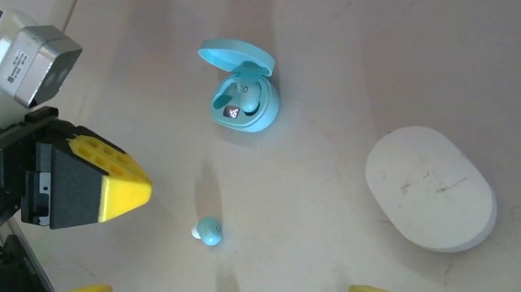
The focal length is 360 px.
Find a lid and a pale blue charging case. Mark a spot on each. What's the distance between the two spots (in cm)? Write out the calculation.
Lid: pixel (252, 55), depth ≈ 22.1 cm
Pale blue charging case: pixel (225, 115), depth ≈ 26.3 cm
Offset in the image plane ≈ 3.4 cm
Depth offset = 26.3 - 22.1 = 4.2 cm
Total distance = √(offset in the image plane² + depth offset²) = √(3.4² + 4.2²) = 5.4 cm
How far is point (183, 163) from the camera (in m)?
0.311
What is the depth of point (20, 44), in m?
0.190
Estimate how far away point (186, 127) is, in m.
0.320
